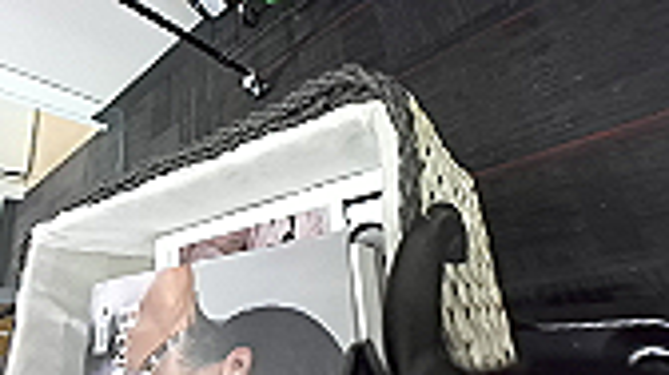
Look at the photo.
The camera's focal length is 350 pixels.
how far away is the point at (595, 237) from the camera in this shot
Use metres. Somewhere near 0.638 metres.
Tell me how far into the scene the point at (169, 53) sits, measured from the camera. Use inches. Its depth is about 62.0 inches.
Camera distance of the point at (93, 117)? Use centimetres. Looks like 188.0 centimetres.
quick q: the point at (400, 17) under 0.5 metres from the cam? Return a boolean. False
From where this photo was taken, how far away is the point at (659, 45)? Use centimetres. Roughly 64.1 centimetres from the viewpoint.
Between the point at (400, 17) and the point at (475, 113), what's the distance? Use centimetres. Approximately 39.0 centimetres.
